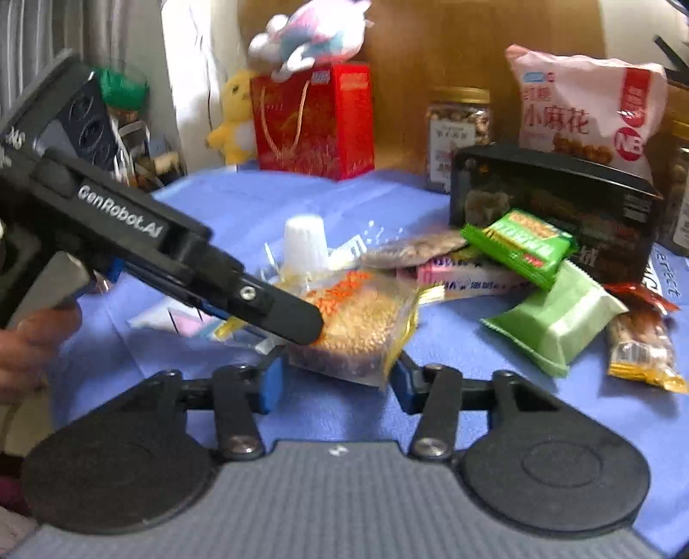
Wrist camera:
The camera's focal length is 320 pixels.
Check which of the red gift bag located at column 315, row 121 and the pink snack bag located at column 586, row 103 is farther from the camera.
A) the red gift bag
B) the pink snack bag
A
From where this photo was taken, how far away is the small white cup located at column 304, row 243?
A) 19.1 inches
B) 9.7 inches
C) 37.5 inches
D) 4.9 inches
B
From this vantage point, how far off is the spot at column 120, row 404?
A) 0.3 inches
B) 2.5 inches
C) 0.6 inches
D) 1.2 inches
B
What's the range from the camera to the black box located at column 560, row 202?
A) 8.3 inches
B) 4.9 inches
A
